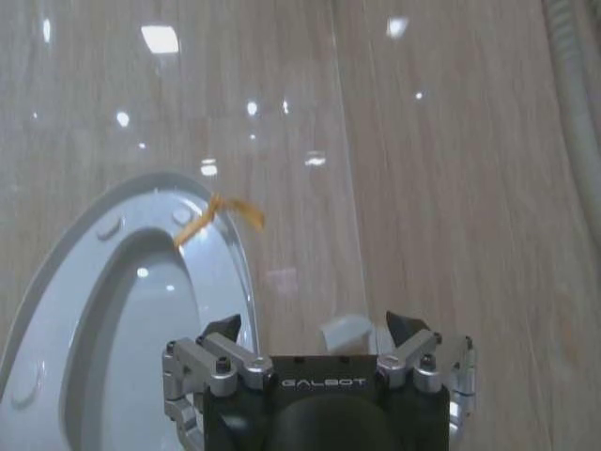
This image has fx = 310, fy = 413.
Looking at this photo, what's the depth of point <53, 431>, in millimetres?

Its depth is about 420 millimetres.

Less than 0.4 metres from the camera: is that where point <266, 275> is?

No.

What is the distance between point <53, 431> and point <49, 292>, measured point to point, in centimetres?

Roughly 17.5 centimetres in a straight line.

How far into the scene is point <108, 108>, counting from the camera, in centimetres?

87.0 centimetres.

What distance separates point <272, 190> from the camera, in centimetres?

Roughly 85.7 centimetres from the viewpoint.

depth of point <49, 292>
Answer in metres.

Roughly 0.505 metres.

